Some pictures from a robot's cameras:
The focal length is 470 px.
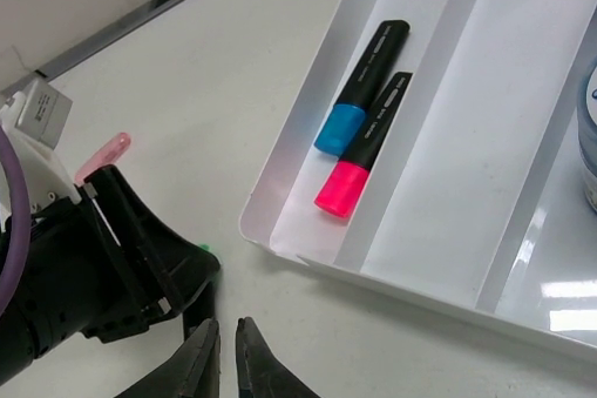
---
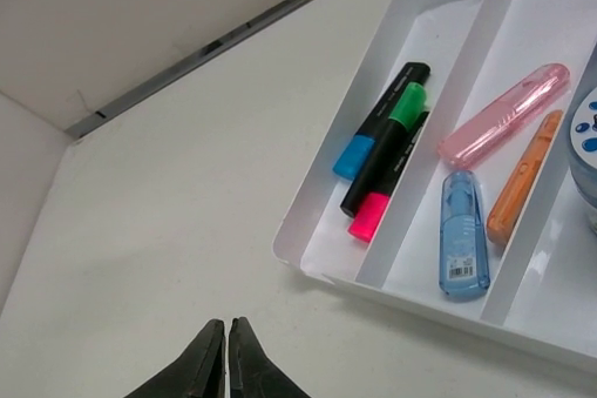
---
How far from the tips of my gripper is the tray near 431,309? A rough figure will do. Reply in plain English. The fingertips are 15 cm from the tray near 431,309.
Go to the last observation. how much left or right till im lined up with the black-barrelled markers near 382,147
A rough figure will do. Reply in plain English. About 10 cm right.
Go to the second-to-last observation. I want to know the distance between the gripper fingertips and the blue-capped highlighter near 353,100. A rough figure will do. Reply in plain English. Looks like 23 cm.
